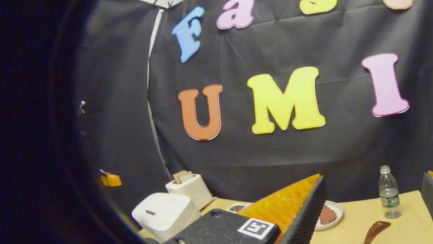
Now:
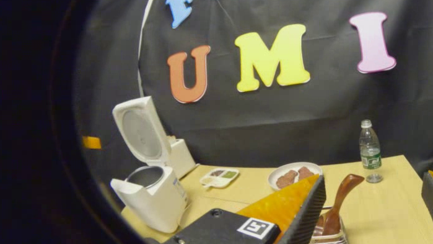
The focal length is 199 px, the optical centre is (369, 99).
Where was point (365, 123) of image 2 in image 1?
[384, 169]
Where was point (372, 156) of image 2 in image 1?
[391, 197]
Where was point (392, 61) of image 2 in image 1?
[405, 104]
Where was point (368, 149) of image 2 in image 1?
[387, 190]
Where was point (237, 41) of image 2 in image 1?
[249, 83]
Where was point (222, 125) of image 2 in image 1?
[238, 164]
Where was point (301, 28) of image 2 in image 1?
[314, 71]
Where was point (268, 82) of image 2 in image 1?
[283, 126]
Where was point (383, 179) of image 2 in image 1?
[400, 214]
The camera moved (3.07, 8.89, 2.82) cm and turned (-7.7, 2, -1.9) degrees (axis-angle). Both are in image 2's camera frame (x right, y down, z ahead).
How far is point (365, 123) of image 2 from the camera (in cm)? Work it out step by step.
Match in image 1: (384, 169)
Lens distortion: too large to triangulate
Estimated depth ≈ 58.9 cm
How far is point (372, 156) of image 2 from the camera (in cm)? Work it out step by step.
Match in image 1: (391, 197)
Lens distortion: too large to triangulate
Estimated depth ≈ 58.7 cm
